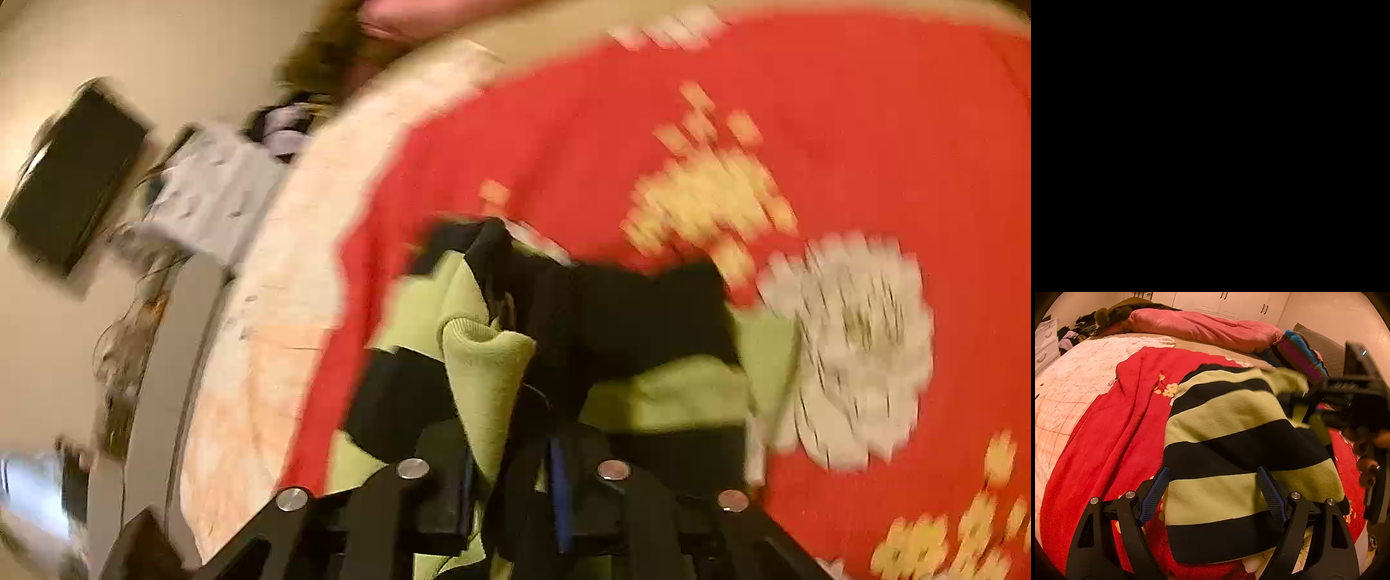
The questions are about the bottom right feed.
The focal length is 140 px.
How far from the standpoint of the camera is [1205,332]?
1.823 ft

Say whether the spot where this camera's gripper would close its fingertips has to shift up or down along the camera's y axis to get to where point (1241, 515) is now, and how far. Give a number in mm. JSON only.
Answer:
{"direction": "down", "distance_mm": 33}

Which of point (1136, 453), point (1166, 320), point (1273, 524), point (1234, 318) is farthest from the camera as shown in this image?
point (1234, 318)

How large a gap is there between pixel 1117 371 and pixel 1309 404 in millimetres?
345

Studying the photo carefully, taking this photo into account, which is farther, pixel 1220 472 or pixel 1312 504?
pixel 1220 472

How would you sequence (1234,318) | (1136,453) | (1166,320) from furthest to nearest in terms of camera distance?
1. (1234,318)
2. (1166,320)
3. (1136,453)

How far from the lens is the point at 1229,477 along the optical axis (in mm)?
110

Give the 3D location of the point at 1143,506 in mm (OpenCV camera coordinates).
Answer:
(-39, 42, 62)

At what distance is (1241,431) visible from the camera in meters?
0.12

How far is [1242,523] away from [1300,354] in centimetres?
79.4

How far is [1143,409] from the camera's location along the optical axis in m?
0.19

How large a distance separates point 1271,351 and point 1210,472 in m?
0.82

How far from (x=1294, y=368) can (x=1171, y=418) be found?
77.9 cm

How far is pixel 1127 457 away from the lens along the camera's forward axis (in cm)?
14.2

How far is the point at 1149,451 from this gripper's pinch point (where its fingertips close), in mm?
84

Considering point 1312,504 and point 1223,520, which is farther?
point 1223,520

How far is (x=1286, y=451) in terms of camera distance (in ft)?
0.33

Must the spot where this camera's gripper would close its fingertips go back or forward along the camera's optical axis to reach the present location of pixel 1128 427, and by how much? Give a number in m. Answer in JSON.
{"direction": "forward", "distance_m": 0.032}

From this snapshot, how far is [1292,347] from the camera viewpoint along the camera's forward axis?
0.52 m

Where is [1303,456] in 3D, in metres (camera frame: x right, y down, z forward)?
(0.074, 0.019, 0.093)

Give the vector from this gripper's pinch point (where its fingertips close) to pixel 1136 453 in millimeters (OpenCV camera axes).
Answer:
(-93, -10, 19)

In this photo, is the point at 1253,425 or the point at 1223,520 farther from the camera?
the point at 1253,425

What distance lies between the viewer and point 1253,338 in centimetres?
59.1

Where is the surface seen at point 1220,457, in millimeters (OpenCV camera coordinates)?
(6, 21, 118)

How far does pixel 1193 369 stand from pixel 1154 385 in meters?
0.13

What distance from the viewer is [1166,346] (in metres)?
0.45

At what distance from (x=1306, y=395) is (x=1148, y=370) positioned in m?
0.29
